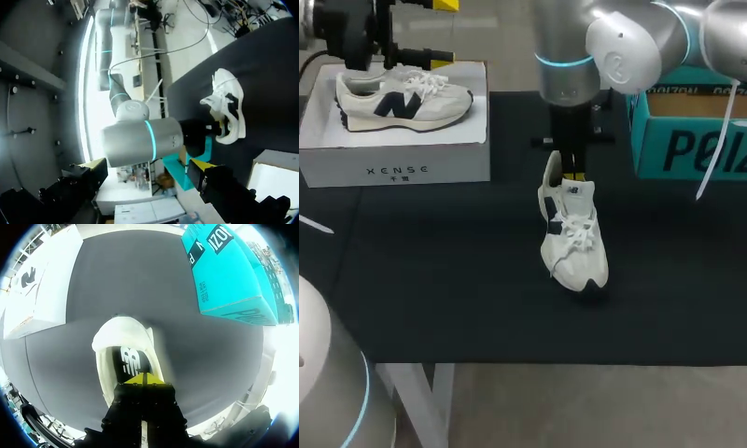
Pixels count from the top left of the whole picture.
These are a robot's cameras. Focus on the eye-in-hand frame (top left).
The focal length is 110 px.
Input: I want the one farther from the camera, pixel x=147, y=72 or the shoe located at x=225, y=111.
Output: Pixel x=147, y=72
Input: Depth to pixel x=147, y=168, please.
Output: 3.06 m
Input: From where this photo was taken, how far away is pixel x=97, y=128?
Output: 3.10 m
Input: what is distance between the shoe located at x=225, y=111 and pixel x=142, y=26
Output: 4.19 m
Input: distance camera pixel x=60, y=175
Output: 2.02 m
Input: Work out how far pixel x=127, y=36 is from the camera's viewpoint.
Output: 3.31 m
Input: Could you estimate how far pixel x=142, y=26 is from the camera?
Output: 3.15 m
